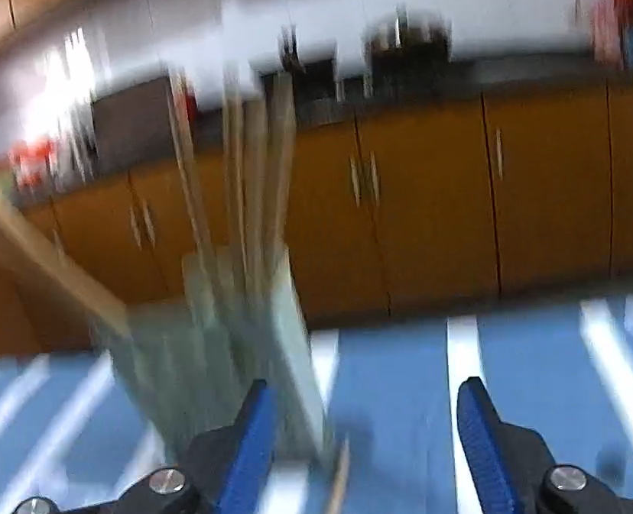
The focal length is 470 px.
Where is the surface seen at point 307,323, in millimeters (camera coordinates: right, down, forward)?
(-32, 231, 1628)

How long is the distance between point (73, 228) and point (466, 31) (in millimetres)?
1688

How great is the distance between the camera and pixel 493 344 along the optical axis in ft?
1.287

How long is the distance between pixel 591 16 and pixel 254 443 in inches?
83.64

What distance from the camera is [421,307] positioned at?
154.7 centimetres

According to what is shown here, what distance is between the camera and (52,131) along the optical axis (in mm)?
2031

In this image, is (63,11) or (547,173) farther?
(63,11)

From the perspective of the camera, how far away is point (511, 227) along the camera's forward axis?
1393mm

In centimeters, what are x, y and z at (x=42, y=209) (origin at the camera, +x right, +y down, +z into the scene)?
(-104.1, -18.6, 155.6)

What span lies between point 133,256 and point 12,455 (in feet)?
4.137

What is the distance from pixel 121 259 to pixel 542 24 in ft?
6.146

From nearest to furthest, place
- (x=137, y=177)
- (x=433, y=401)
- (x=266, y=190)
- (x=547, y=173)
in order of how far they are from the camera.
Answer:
(x=266, y=190)
(x=433, y=401)
(x=547, y=173)
(x=137, y=177)

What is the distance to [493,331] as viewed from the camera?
410 millimetres

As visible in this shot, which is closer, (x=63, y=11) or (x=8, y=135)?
(x=63, y=11)

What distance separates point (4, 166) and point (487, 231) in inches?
85.91

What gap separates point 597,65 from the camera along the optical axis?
1351 mm

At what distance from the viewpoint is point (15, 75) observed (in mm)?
1940

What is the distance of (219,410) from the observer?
0.296 metres

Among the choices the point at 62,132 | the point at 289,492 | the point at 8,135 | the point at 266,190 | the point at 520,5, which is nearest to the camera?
the point at 266,190

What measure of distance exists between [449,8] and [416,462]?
1.815 metres

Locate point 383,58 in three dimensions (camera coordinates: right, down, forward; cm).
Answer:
(21.4, -67.6, 148.3)

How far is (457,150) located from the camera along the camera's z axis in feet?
4.336

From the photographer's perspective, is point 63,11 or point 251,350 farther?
point 63,11
